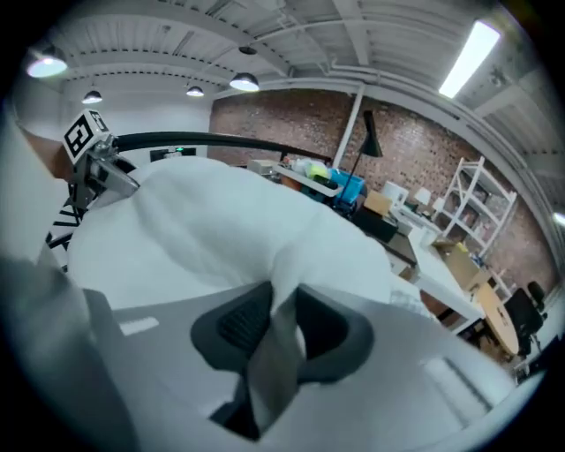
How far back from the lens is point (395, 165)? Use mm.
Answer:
roughly 1861 millimetres
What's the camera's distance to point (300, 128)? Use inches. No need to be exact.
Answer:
roughly 107 inches
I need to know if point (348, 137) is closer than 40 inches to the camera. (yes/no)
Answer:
no
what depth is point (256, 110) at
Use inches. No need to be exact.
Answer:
roughly 127 inches
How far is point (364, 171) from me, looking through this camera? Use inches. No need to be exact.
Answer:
roughly 88 inches
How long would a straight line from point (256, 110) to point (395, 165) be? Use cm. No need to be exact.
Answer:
roughly 384 centimetres
